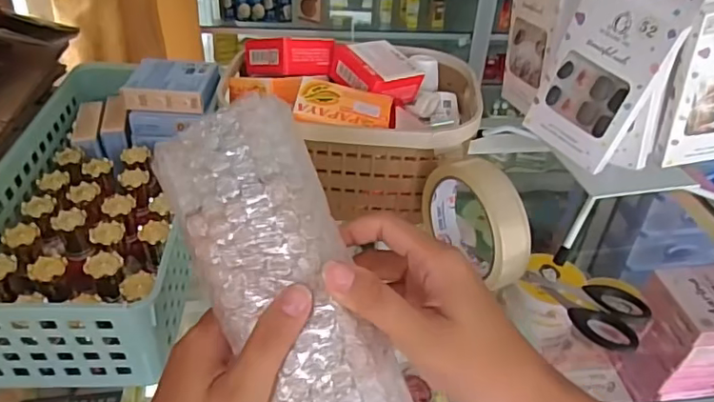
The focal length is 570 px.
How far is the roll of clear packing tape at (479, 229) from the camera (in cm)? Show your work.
Opposite edges: (428, 175), (526, 269)
True span across the line of sight: about 9.9 cm
Span in the image = sqrt((526 - 428)^2 + (269 - 175)^2) = 136 px
Depth = focal length * true span / span in the image = 570 * 9.9 / 136 = 41.5 cm
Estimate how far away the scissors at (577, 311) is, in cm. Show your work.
Opposite edges: (520, 284), (638, 336)
True span across the line of sight: about 9.7 cm
Span in the image = sqrt((638 - 520)^2 + (336 - 284)^2) = 129 px
Depth = focal length * true span / span in the image = 570 * 9.7 / 129 = 42.9 cm
